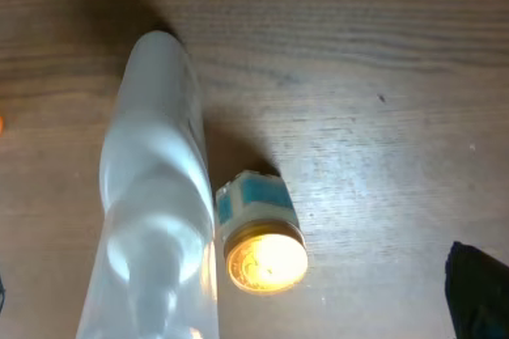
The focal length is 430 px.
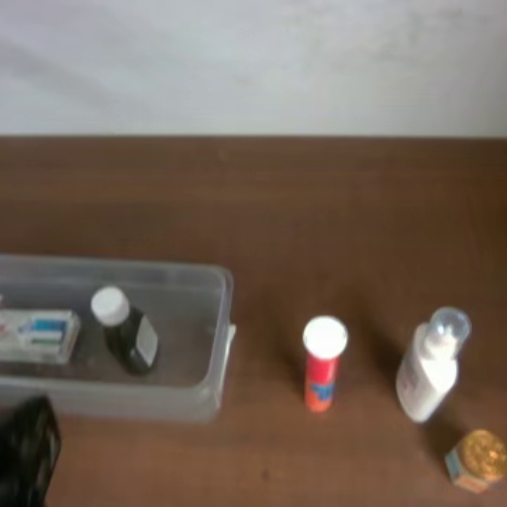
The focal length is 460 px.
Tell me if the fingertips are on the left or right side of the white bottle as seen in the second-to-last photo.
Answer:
right
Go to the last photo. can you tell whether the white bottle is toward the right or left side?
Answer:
right
